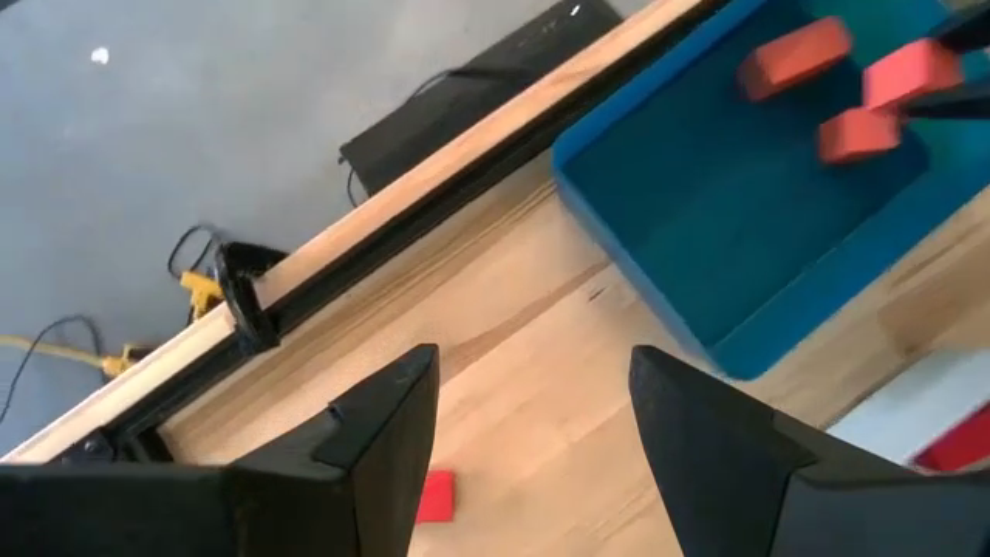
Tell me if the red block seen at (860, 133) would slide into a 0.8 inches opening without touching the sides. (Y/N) N
